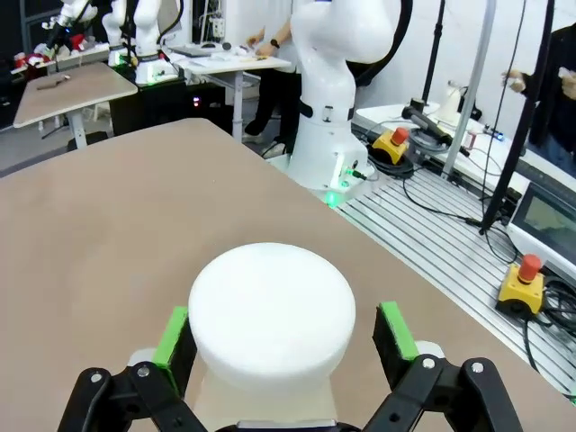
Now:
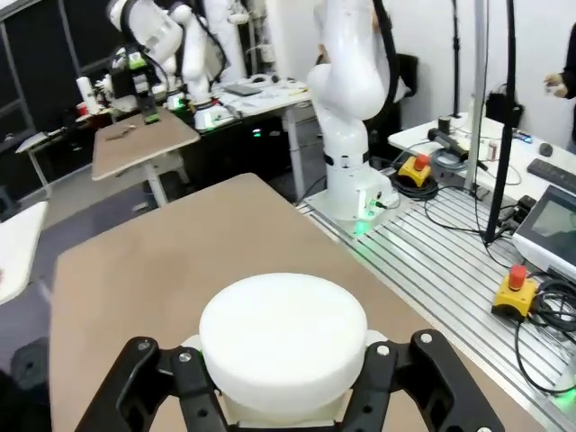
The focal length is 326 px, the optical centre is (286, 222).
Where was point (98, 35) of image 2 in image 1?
out of view
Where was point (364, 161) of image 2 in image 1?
[349, 118]
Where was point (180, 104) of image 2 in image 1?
[122, 61]
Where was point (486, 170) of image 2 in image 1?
[467, 156]
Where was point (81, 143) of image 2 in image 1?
[11, 98]
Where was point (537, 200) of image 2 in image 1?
[522, 194]
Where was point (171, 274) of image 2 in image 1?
[86, 230]
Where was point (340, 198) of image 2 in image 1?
[313, 160]
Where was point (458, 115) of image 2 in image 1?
[426, 103]
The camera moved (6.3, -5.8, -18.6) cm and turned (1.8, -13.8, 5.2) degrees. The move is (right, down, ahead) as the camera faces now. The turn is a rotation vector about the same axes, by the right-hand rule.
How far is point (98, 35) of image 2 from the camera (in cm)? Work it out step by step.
In image 1: out of view, so can't triangulate
Estimated depth: about 291.3 cm
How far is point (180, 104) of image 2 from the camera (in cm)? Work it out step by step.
In image 1: (122, 61)
Lens distortion: too large to triangulate
Estimated depth: about 224.7 cm
